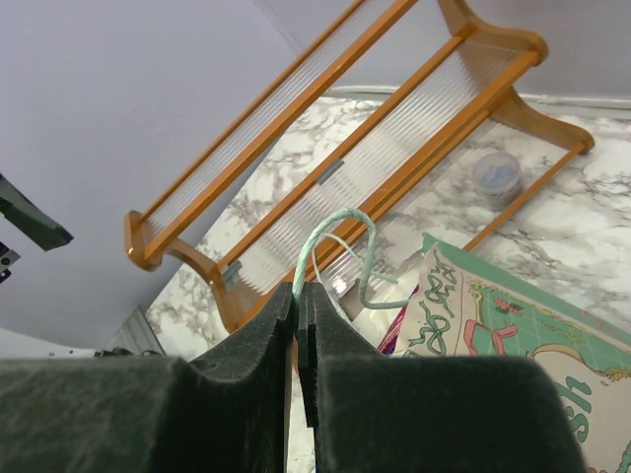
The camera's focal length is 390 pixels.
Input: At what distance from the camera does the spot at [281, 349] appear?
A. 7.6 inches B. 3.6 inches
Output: B.
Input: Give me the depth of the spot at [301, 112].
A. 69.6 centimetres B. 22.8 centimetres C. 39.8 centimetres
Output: C.
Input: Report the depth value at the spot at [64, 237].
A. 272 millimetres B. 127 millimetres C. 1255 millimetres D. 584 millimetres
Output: A.
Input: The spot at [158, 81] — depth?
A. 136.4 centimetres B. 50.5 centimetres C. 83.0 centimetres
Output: C.
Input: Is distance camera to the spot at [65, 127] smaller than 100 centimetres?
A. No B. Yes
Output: B.
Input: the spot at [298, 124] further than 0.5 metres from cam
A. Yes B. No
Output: A.
